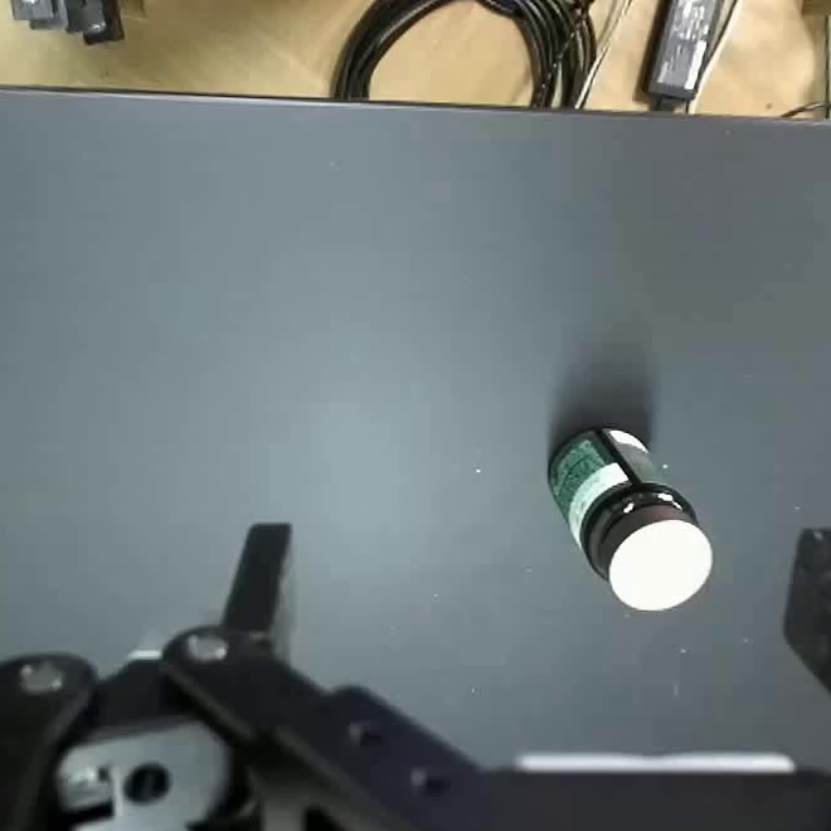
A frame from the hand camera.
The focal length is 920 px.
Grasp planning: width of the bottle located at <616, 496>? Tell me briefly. I'd estimate 59 millimeters.
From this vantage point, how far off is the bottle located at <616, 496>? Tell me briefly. Close to 509 millimeters.
